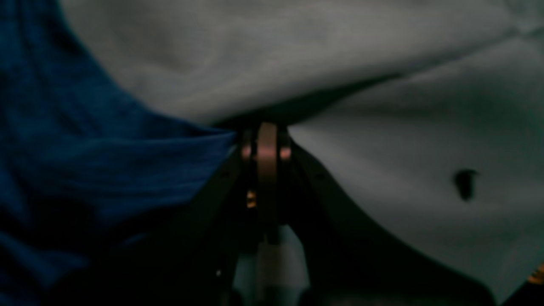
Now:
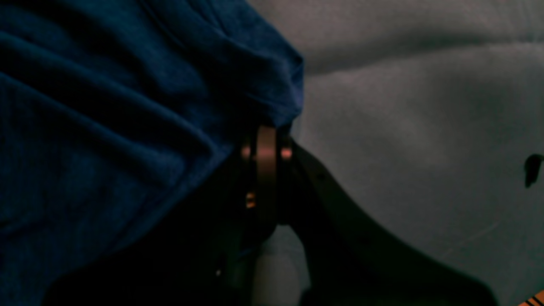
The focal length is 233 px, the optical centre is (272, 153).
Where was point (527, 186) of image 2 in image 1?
[464, 200]
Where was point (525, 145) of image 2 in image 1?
[455, 165]
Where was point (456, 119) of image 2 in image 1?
[383, 157]
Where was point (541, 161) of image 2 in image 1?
[472, 177]
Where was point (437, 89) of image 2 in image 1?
[357, 132]
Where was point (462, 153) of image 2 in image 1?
[397, 190]
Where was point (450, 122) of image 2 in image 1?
[378, 162]
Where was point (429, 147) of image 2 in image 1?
[362, 194]
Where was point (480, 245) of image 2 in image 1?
hidden
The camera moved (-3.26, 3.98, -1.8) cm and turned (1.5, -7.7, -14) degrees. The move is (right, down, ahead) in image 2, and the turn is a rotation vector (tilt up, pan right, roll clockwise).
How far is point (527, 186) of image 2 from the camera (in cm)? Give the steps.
Same point in image 1: (464, 200)
Lens distortion: small
Corrected for the turn = (464, 200) rotated by (-1.5, 7.7, 14) degrees = (504, 269)
Parallax in y = 269 - 186 = 83 px
Pixels from centre = 269 - 153 = 116 px
Depth = (focal length * move down - pixels from centre * move ahead) / parallax = (233 * 3.98 - 116 * (-1.8)) / 83 = (927.34 - (-208.8)) / 83 = 1136.14 / 83 = 13.7 cm
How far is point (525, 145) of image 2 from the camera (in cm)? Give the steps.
Same point in image 1: (455, 165)
Lens distortion: small
Corrected for the turn = (455, 165) rotated by (-1.5, 7.7, 14) degrees = (502, 227)
Parallax in y = 227 - 145 = 82 px
Pixels from centre = 227 - 153 = 74 px
Depth = (focal length * move down - pixels from centre * move ahead) / parallax = (233 * 3.98 - 74 * (-1.8)) / 82 = (927.34 - (-133.2)) / 82 = 1060.54 / 82 = 12.9 cm
